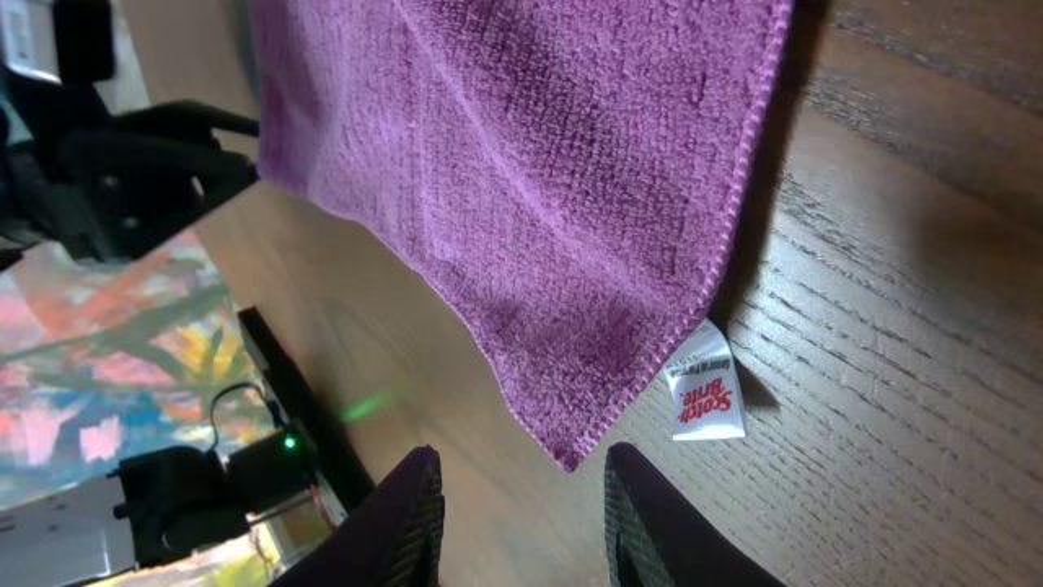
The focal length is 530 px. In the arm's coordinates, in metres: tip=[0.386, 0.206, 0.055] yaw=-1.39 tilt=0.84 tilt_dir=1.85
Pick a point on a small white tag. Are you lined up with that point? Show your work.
Small white tag: at (701, 366)
Spot straight below the gripper: (708, 349)
Offset right in the image ≈ -0.001 m
Offset up in the image ≈ -0.007 m
Image right, in the arm's axes = (cos(yaw), sin(yaw)) = (cos(-1.39), sin(-1.39)) = (0.180, -0.984)
Image up, in the arm's axes = (-sin(yaw), cos(yaw)) = (0.984, 0.180)
Move = offset right × image right + offset up × image up = -0.001 × (0.180, -0.984) + (-0.007) × (0.984, 0.180) = (-0.007, 0.000) m
Goal = tip + move = (0.386, 0.206) + (-0.007, 0.000) = (0.379, 0.206) m
Length of the move = √((-0.007)² + 0.000²) = 0.007 m
Lined up (within 0.02 m)? 0.007 < 0.02, so yes
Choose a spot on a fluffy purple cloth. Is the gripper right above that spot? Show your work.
Fluffy purple cloth: at (523, 131)
Spot straight below the gripper: (708, 349)
Offset right in the image ≈ -0.059 m
Offset up in the image ≈ 0.045 m
Image right, in the arm's axes = (cos(yaw), sin(yaw)) = (cos(-1.39), sin(-1.39)) = (0.180, -0.984)
Image up, in the arm's axes = (-sin(yaw), cos(yaw)) = (0.984, 0.180)
Move = offset right × image right + offset up × image up = -0.059 × (0.180, -0.984) + 0.045 × (0.984, 0.180) = (0.034, 0.066) m
Goal = tip + move = (0.386, 0.206) + (0.034, 0.066) = (0.420, 0.272) m
Length of the move = √(0.034² + 0.066²) = 0.074 m
Lined up (within 0.02 m)? 0.074 ≥ 0.02, so no
